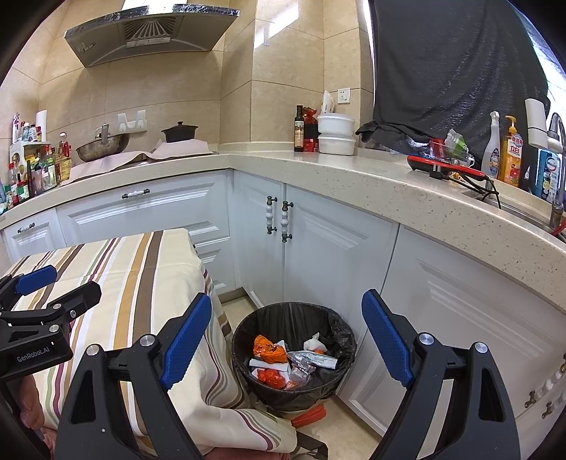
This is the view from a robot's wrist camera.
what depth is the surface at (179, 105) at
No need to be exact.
106 cm
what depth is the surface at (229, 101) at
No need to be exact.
106 cm
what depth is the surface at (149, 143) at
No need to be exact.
105 cm
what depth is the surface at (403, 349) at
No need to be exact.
7 cm
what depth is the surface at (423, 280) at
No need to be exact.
30 cm
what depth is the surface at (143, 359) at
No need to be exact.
6 cm
